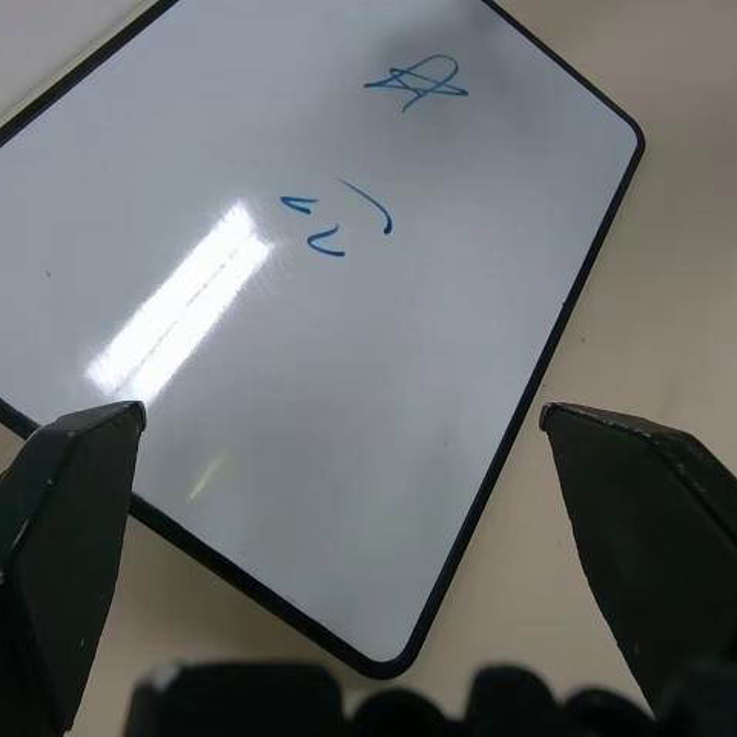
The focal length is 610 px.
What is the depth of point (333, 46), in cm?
24.5
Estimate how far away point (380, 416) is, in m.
0.202
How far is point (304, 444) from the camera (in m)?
0.189
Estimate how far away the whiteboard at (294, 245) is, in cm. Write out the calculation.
Actual size ≈ 19.5 cm
Endpoints: (61, 81), (524, 408)
Apparent size = √((524 - 61)² + (408 - 81)²) = 567 px
Distance from the camera = focal length · actual size / apparent size = 610 · 19.5 / 567 = 21.0 cm
